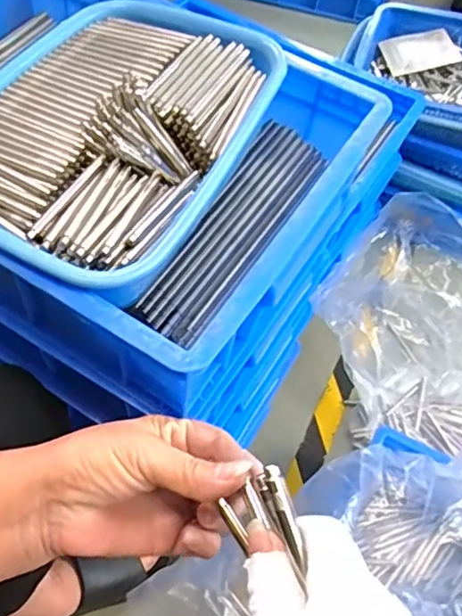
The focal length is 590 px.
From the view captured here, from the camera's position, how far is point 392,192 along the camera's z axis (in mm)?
940

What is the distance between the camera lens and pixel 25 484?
301mm

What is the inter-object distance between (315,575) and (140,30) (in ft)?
1.51

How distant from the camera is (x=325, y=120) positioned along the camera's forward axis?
0.53m

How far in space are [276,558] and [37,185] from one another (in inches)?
11.35

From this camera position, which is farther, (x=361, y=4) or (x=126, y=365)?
(x=361, y=4)

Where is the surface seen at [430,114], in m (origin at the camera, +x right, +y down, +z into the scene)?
(0.284, -0.277, 0.865)

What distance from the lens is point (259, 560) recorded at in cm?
28.3

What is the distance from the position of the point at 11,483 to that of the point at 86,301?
11.9 centimetres

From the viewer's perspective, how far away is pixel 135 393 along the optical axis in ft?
1.45

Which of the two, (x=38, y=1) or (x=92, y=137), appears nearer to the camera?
(x=92, y=137)

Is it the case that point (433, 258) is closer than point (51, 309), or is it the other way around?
point (51, 309)

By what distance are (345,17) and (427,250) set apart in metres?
0.73

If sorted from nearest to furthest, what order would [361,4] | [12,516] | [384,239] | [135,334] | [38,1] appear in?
[12,516]
[135,334]
[38,1]
[384,239]
[361,4]

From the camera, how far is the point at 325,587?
0.27m

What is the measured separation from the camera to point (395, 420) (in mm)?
867

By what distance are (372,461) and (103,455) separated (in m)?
0.47

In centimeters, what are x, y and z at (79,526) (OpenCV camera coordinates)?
(-8.0, 11.5, 30.6)

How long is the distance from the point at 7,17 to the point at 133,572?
62.3 cm

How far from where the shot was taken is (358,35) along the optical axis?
977 millimetres

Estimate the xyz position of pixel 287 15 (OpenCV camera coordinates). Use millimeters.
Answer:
(136, -709, 1446)

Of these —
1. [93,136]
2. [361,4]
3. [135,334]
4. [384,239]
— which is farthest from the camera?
[361,4]

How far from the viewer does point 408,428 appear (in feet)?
2.85
